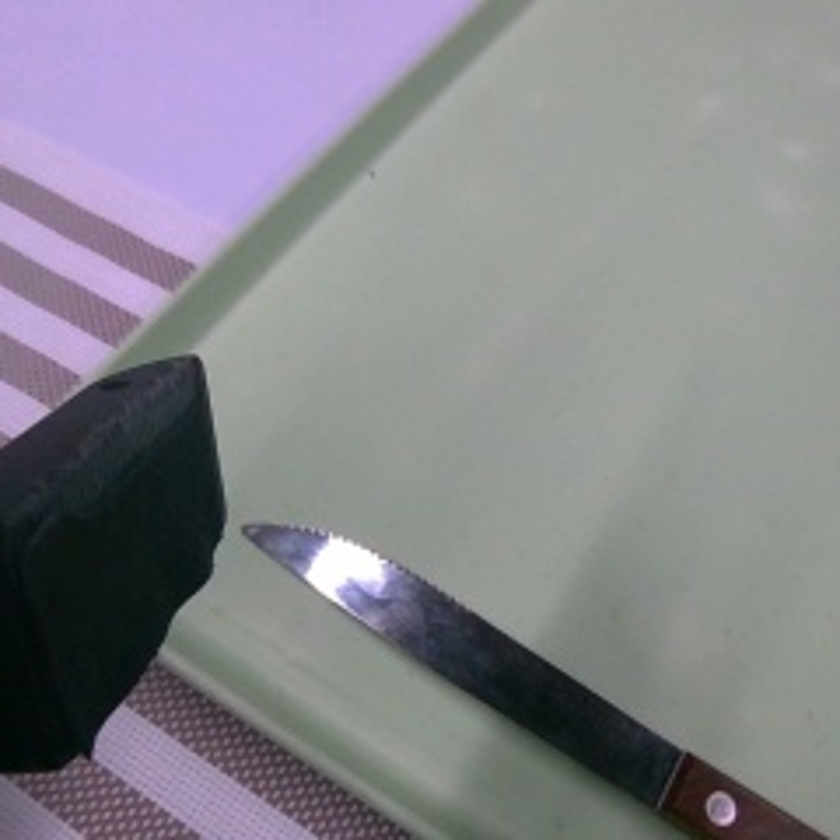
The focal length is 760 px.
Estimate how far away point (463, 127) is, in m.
0.255
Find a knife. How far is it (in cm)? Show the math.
Pixel: (390, 600)
Edges: (511, 716), (545, 663)
Size in pixels = sqrt((545 - 511)**2 + (716 - 663)**2) = 63 px
Real size ~ 1.3 cm
Distance = focal length * real size / size in pixels = 760 * 1.3 / 63 = 15.7 cm
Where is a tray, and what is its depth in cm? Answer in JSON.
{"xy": [579, 341], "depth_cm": 21.3}
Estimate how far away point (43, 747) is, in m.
0.063
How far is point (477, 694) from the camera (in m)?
0.164
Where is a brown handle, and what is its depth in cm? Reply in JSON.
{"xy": [708, 803], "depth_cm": 15.4}
